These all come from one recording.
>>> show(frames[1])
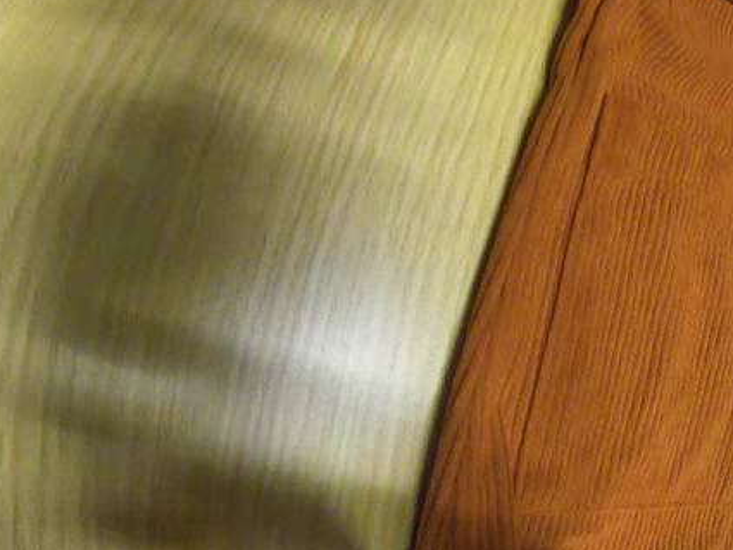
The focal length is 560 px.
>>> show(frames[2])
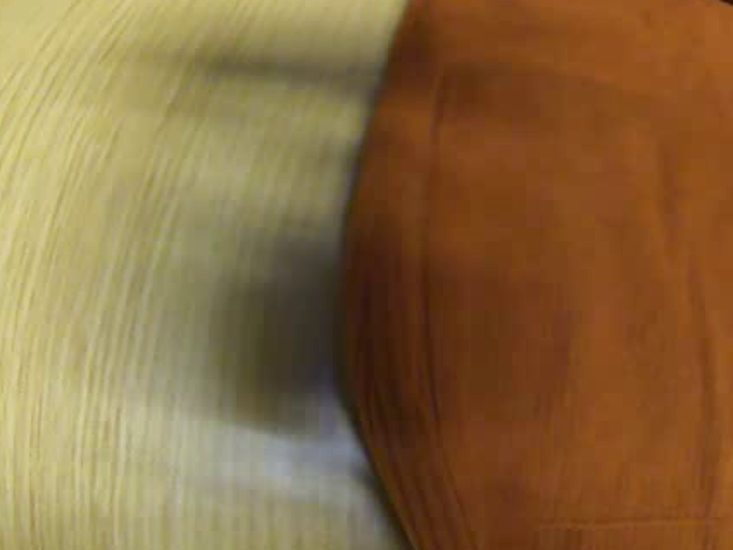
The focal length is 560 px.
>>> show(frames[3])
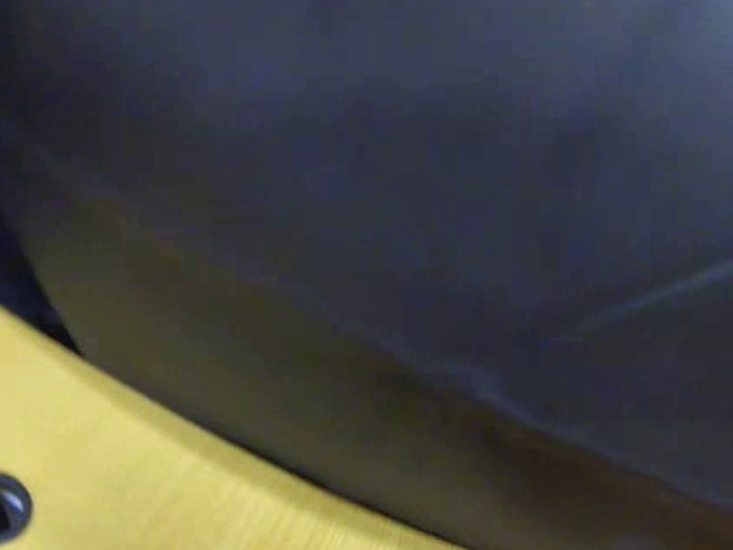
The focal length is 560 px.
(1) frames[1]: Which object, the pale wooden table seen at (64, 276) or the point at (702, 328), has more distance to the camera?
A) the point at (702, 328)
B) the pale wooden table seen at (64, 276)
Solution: A
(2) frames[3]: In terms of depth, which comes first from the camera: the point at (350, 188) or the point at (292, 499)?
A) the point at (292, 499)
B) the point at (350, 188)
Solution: B
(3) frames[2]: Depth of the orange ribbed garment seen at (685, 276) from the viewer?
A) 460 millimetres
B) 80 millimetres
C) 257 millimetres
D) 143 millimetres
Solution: D
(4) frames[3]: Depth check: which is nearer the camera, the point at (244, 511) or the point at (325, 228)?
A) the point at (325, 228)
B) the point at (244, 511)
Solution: A
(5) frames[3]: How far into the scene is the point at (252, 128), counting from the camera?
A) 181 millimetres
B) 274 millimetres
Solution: A
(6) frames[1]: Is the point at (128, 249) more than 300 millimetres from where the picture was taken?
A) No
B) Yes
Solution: A
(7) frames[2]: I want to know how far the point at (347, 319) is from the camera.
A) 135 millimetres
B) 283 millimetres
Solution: A
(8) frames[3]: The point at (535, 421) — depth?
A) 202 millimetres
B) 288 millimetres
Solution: A
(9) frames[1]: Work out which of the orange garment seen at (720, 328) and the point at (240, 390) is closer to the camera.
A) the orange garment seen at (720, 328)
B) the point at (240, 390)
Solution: B
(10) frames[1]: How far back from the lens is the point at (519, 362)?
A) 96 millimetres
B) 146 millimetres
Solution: B
